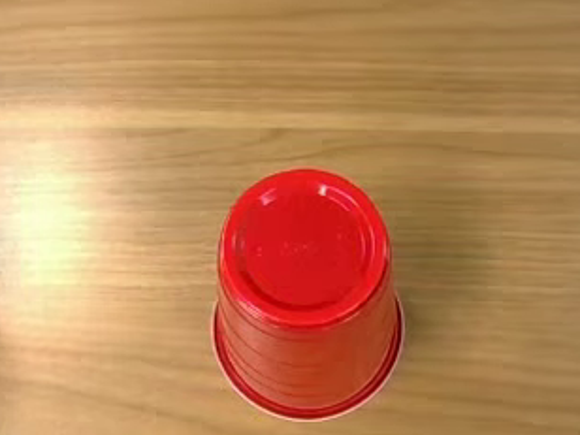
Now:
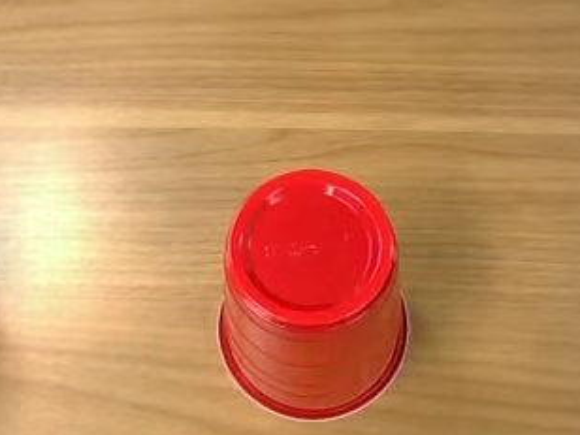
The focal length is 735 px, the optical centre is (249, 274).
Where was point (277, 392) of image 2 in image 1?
[272, 392]
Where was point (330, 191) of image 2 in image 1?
[323, 190]
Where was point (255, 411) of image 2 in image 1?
[250, 411]
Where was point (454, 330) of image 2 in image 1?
[450, 329]
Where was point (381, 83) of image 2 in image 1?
[376, 83]
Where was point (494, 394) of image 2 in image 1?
[489, 393]
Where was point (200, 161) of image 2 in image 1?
[195, 160]
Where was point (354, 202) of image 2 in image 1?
[347, 202]
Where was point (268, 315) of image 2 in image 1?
[262, 315]
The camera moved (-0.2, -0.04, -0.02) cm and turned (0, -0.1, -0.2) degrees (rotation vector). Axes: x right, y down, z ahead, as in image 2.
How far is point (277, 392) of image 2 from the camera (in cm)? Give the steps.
Same point in image 1: (272, 392)
Lens distortion: small
Without the rotation = (272, 392) rotated by (0, 0.1, 0.2) degrees = (273, 392)
Disparity in x = 273 - 277 = -4 px, too small to triangulate
Depth by eye ≈ 34.1 cm
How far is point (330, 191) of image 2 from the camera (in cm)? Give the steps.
Same point in image 1: (323, 190)
Lens distortion: small
Without the rotation = (323, 190) rotated by (0, 0.1, 0.2) degrees = (325, 190)
Disparity in x = 325 - 330 = -5 px, too small to triangulate
Depth by eye ≈ 27.4 cm
